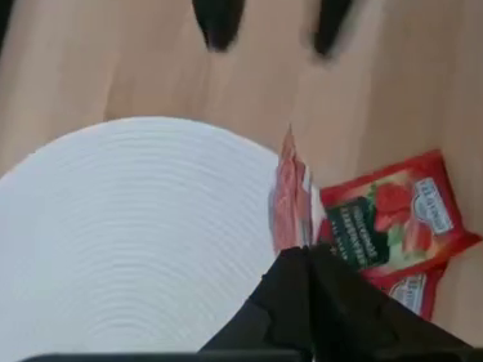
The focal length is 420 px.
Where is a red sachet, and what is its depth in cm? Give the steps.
Pixel: (393, 224)
Edge pixels: (371, 174), (416, 273)
Size in pixels = √((416 - 371)² + (273 - 174)²) = 109 px
Actual size ≈ 6.2 cm
Distance from the camera = focal length · actual size / size in pixels = 420 · 6.2 / 109 = 23.9 cm
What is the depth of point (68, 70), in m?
0.319
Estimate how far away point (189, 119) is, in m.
0.287
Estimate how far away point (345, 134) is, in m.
0.259
